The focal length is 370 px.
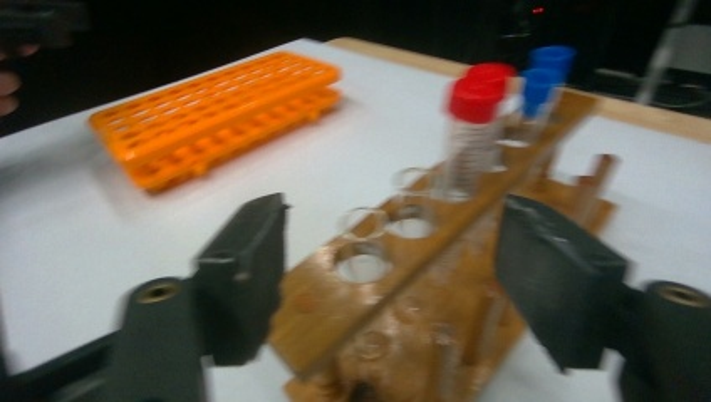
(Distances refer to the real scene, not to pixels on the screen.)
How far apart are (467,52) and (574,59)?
0.528 m

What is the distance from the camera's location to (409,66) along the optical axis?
1.889ft

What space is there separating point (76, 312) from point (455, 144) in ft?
0.852

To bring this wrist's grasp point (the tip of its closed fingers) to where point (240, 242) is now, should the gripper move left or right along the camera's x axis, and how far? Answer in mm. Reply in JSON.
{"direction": "left", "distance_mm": 32}

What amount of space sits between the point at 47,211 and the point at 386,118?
0.339 meters

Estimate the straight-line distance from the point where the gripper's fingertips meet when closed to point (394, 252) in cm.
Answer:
3.4

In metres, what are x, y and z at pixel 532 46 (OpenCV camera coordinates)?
(0.892, -0.777, 1.820)

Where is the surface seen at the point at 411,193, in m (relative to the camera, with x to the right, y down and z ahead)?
(0.026, -0.003, 0.170)

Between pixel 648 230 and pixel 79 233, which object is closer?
pixel 648 230

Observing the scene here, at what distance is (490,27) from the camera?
148.6 centimetres

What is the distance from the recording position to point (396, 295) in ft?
0.436

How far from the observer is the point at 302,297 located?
0.427 feet

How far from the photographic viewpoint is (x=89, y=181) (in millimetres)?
358

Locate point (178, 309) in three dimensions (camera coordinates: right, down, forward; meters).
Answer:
(-0.030, 0.018, 0.061)

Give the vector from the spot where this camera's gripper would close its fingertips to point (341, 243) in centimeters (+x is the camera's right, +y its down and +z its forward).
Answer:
(-1.4, 1.1, 3.7)

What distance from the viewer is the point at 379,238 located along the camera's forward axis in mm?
149

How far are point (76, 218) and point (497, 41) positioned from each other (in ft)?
5.587

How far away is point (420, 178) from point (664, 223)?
204 mm

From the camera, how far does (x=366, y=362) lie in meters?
0.182

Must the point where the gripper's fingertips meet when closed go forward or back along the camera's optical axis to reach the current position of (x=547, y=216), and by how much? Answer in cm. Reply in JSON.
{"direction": "back", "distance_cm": 3.0}

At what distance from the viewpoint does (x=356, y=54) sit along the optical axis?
585 mm

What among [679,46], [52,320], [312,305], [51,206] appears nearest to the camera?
[312,305]

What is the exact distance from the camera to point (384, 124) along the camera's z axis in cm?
39.9

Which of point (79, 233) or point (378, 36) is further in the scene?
point (378, 36)

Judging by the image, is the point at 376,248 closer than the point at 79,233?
Yes

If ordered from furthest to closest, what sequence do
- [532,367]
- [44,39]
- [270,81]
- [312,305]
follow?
1. [270,81]
2. [44,39]
3. [532,367]
4. [312,305]

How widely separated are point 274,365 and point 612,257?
0.591 ft
